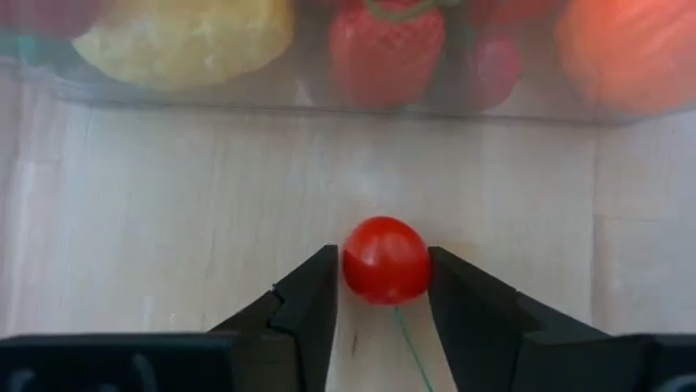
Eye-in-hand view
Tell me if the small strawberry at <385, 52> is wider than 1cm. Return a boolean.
True
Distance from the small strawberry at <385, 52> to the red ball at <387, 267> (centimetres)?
About 5.4cm
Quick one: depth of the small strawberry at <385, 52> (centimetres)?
About 8.6cm
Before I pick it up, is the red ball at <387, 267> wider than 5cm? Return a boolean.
False
